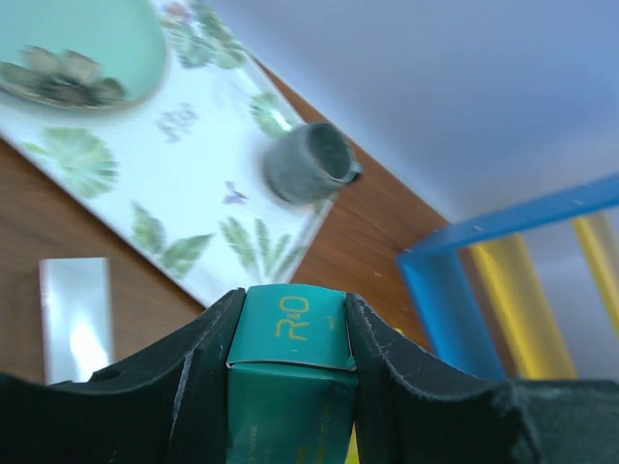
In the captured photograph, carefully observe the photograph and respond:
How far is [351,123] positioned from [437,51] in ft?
0.59

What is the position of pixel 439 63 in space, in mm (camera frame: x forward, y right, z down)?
(540, 179, -248)

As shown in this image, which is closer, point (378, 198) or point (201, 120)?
point (201, 120)

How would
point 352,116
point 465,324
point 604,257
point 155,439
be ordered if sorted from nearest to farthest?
point 155,439 < point 604,257 < point 352,116 < point 465,324

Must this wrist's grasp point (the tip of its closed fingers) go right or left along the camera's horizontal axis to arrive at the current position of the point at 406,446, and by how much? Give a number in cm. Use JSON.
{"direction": "right", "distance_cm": 2.3}

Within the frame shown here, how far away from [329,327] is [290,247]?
372 millimetres

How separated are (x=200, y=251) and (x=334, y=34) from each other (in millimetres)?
362

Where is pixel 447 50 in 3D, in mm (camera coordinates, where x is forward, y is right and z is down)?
(523, 184, -258)

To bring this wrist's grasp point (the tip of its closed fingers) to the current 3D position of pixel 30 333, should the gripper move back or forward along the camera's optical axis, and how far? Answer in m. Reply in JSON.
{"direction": "forward", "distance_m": 0.140}

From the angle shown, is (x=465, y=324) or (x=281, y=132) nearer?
(x=281, y=132)

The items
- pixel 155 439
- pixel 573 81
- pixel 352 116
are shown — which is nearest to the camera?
pixel 155 439

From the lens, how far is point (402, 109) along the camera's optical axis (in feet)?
2.04

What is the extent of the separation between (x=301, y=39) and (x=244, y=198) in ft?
0.87

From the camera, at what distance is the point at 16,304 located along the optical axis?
287mm

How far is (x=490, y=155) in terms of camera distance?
2.213 feet

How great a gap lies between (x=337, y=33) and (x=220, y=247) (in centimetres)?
34.8

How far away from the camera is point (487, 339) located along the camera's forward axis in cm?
78.7

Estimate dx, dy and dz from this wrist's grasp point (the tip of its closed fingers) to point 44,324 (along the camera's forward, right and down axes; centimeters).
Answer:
(14.7, -20.7, 4.6)

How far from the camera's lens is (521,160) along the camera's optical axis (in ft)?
2.21

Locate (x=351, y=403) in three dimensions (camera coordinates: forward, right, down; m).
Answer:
(0.106, 0.010, 0.047)

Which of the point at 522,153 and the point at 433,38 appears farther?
the point at 522,153

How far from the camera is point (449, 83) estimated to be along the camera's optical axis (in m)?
0.57

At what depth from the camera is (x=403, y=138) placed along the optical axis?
675 millimetres

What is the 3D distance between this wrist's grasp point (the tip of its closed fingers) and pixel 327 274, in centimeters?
38.3

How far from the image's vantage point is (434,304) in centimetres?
67.9

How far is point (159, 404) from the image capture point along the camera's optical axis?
0.06 m

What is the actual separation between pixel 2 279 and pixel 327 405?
0.30m
